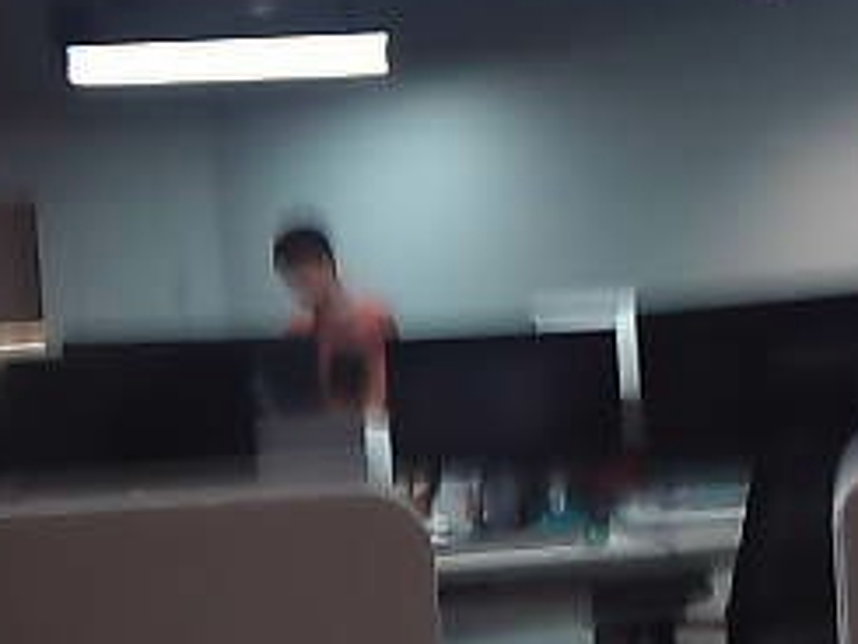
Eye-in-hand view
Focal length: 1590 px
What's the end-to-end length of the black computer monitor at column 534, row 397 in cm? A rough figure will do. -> About 59 cm.
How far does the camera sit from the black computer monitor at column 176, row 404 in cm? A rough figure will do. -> The depth is 293 cm.
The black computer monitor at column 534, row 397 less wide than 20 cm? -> No
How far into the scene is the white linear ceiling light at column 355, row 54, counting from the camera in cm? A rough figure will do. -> Approximately 501 cm.
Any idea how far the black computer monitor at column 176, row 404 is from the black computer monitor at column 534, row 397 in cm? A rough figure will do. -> That's roughly 137 cm.
